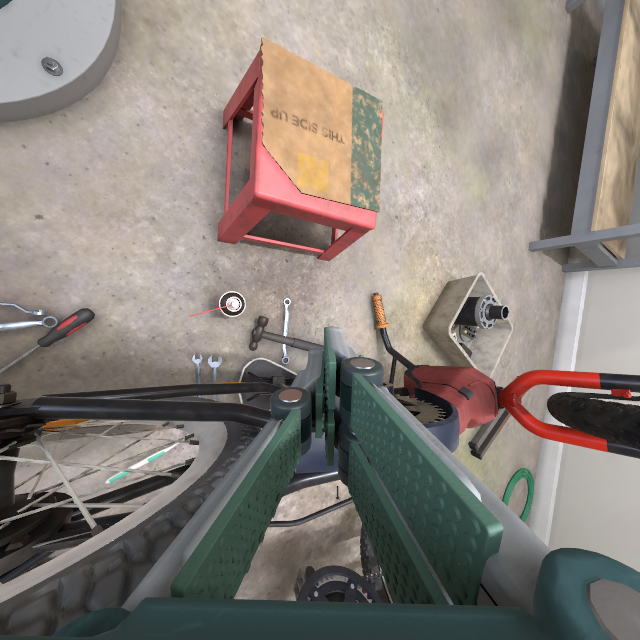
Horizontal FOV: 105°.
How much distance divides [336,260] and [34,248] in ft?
2.139

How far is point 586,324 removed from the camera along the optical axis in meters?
1.501

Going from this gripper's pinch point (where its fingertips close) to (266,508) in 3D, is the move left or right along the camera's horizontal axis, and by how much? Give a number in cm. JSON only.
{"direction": "left", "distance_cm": 2.1}

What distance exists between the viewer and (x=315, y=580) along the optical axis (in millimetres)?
541

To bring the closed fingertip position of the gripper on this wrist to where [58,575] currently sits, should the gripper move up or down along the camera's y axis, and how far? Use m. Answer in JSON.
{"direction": "down", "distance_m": 0.069}

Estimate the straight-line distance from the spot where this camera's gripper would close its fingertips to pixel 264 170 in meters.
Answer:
0.376

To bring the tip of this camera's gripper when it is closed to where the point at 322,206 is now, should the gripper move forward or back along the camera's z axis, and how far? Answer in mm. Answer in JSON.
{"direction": "forward", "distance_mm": 285}

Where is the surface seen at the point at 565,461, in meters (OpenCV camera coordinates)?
(1.487, 0.857, 1.490)

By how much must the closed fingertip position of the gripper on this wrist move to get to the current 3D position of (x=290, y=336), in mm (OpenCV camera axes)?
(-87, 8, 530)

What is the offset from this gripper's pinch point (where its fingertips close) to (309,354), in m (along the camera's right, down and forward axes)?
(-0.011, -0.014, 0.006)

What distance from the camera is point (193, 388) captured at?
0.323 metres

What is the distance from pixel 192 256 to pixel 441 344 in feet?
2.965

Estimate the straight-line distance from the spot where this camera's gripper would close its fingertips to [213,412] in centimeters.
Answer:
14.0

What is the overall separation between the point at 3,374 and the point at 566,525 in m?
2.512

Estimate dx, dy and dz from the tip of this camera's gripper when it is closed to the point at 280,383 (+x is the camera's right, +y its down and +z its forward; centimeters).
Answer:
(-10.1, 11.9, 43.9)

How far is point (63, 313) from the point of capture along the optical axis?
0.472 meters

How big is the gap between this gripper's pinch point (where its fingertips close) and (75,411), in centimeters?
22.9

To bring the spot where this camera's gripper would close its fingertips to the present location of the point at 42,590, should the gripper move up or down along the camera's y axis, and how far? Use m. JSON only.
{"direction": "down", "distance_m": 0.067}

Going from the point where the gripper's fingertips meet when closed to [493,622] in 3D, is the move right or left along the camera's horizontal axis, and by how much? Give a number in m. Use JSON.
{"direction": "right", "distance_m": 0.021}

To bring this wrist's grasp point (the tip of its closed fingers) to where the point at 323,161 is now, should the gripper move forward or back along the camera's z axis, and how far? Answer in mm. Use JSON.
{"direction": "forward", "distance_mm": 275}
